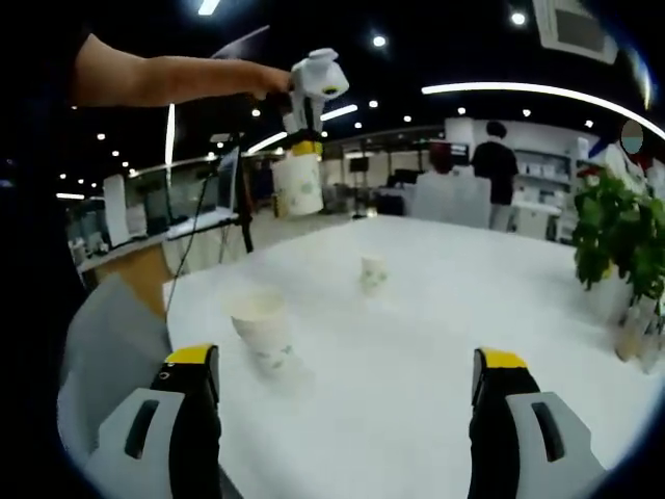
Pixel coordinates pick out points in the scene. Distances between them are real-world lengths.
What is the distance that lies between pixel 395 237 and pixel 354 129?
5.392m

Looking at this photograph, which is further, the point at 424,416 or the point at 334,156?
the point at 334,156

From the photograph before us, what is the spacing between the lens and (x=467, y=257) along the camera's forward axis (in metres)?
0.606

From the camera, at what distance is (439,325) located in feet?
1.097

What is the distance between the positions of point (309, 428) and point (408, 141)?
19.217 ft

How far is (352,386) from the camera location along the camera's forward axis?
0.783 ft

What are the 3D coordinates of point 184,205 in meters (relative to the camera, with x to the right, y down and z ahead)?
(-4.253, -1.281, 4.696)

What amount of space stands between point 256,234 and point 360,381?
4673 mm

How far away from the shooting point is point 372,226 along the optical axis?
3.473 ft

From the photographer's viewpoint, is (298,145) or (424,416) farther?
(298,145)

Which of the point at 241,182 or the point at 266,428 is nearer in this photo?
the point at 266,428

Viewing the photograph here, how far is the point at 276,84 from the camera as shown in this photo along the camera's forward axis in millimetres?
261

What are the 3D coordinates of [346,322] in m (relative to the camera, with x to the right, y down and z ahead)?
(0.006, 0.121, 0.368)

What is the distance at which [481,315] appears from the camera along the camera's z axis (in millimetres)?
338

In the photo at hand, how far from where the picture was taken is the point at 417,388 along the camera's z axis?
223 mm

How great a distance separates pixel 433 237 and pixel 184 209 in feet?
20.112

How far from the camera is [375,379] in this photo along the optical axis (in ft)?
0.807

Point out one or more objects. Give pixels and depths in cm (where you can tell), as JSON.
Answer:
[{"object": "round white table", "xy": [436, 342], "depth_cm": 29.7}, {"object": "grey chair", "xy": [99, 342]}, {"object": "cup", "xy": [299, 185], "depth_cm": 28.9}, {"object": "potted green plant", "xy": [623, 239]}]
